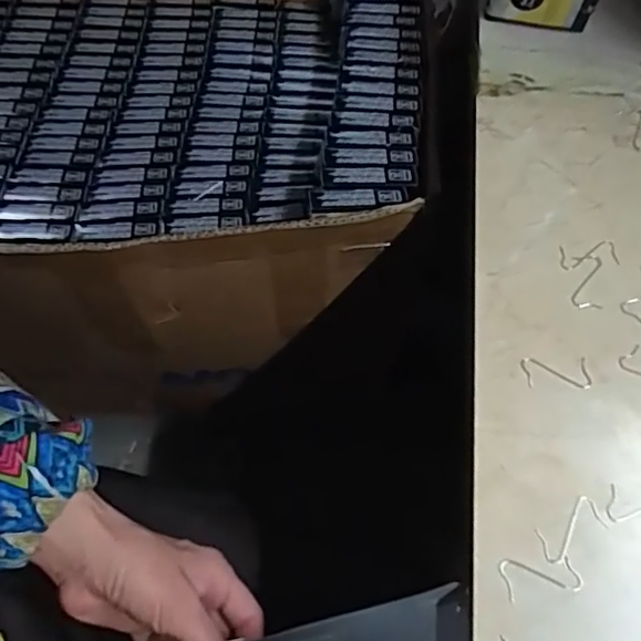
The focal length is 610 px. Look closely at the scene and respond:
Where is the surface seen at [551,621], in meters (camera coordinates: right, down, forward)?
(0.102, 0.131, 0.287)

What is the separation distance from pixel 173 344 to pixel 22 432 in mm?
257

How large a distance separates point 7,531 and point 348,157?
332 millimetres

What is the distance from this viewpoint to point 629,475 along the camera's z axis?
0.31 metres

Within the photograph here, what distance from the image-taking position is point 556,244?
0.37 metres

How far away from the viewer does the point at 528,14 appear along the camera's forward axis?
0.44m

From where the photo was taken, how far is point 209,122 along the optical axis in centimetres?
57.4

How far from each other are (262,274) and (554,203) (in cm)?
22.2

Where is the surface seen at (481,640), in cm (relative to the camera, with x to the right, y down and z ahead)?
(7.0, 13.8, 28.5)

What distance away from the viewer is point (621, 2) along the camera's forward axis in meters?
0.46

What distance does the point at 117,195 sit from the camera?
0.52 meters

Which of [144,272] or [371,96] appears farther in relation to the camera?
[371,96]

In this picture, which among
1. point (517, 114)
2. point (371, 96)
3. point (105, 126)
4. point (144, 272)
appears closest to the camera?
point (517, 114)

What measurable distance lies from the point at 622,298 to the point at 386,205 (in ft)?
0.55

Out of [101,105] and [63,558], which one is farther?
[101,105]

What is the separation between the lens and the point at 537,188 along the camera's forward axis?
387mm

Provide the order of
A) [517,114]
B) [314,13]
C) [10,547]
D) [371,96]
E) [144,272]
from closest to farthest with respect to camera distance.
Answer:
[10,547], [517,114], [144,272], [371,96], [314,13]

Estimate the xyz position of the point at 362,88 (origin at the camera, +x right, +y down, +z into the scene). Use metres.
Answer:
(0.036, -0.201, 0.511)

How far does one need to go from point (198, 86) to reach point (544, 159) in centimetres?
36.2

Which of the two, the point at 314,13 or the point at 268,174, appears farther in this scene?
the point at 314,13

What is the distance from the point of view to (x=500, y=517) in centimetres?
30.5

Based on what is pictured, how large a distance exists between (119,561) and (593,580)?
0.24 metres

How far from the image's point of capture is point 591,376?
1.103 feet
